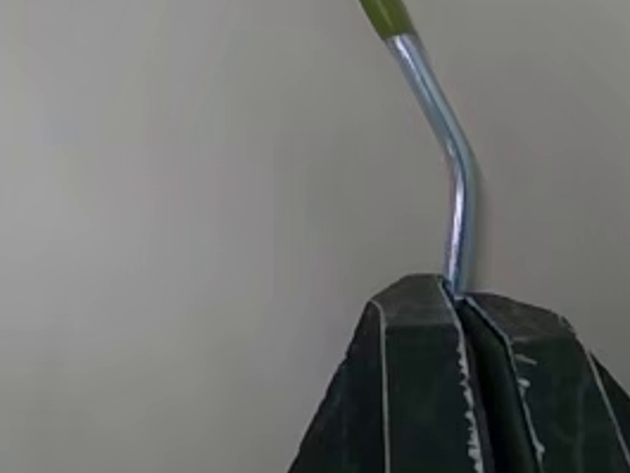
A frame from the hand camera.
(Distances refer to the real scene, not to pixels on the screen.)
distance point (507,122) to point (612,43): 1.5 centimetres
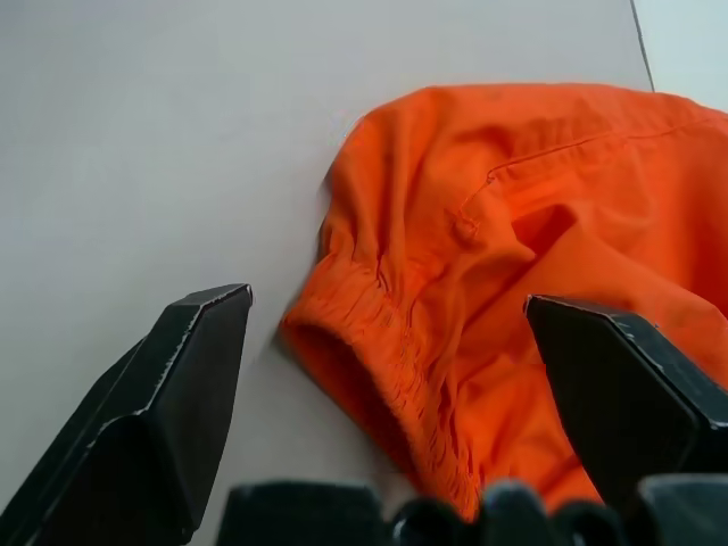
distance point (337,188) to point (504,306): 5.6 centimetres
